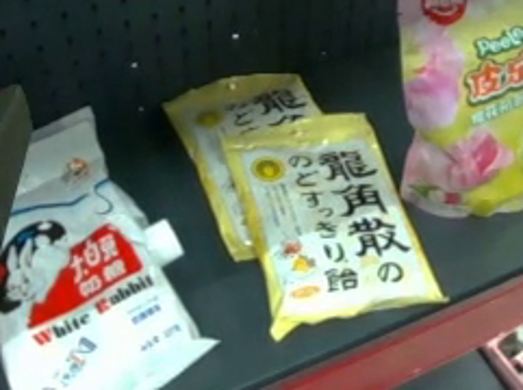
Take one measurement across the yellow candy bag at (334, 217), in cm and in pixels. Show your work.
Physical span ≈ 11.9 cm
Opposite edges: (256, 238), (397, 202)
Span in the image = sqrt((397 - 256)^2 + (238 - 202)^2) = 146 px
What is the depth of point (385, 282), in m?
0.531
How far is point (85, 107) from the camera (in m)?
0.636
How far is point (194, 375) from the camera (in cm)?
49.5
